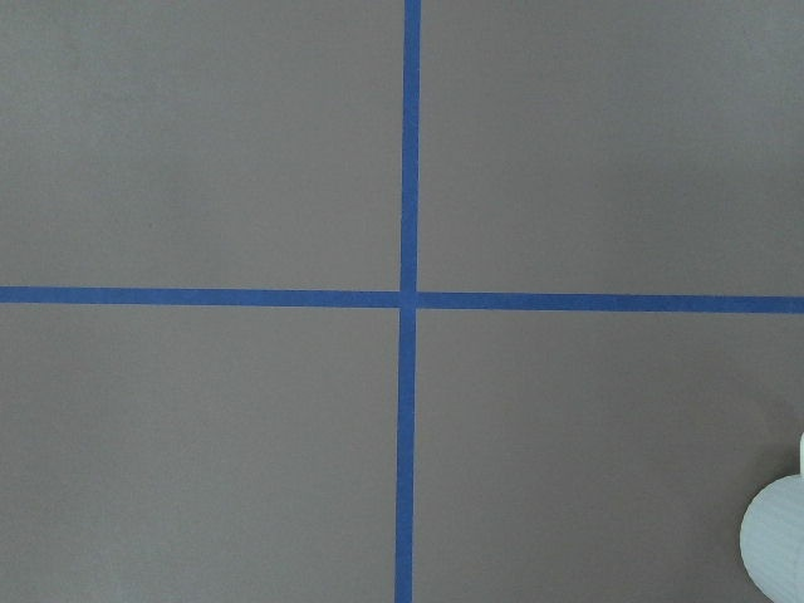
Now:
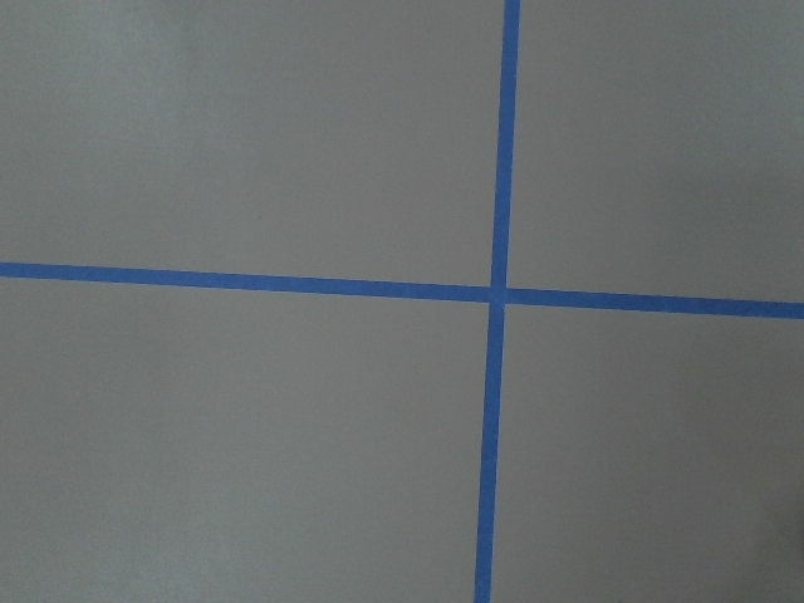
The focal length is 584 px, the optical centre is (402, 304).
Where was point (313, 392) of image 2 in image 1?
[213, 413]
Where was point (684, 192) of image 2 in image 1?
[595, 186]
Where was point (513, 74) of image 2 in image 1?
[415, 68]
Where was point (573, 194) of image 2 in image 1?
[482, 191]
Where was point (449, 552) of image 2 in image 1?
[365, 580]
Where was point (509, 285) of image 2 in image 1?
[420, 289]
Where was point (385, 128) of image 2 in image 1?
[283, 127]
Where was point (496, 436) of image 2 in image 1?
[412, 451]
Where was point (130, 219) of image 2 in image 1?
[7, 232]
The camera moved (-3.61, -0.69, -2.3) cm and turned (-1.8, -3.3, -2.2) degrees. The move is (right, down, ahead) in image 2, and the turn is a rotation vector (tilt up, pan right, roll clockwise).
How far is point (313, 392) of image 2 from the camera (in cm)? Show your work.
In image 1: (213, 413)
Lens distortion: small
With the camera's turn undone = (213, 413) rotated by (1.8, 3.3, 2.2) degrees = (247, 386)
Shift in x = 247 - 313 = -66 px
Pixels from centre = 247 - 402 = -155 px
Depth = (focal length * move right - pixels from centre * move ahead) / shift = (584 * (-3.61) - (-155) * (-2.3)) / (-66) = (-2108.24 - 356.5) / (-66) = -2464.74 / (-66) = 37.3 cm
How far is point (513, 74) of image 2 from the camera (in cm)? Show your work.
In image 1: (415, 68)
Lens distortion: small
With the camera's turn undone = (415, 68) rotated by (1.8, 3.3, 2.2) degrees = (459, 47)
Shift in x = 459 - 513 = -54 px
Pixels from centre = 459 - 402 = 57 px
Depth = (focal length * move right - pixels from centre * move ahead) / shift = (584 * (-3.61) - 57 * (-2.3)) / (-54) = (-2108.24 - (-131.1)) / (-54) = -1977.14 / (-54) = 36.6 cm
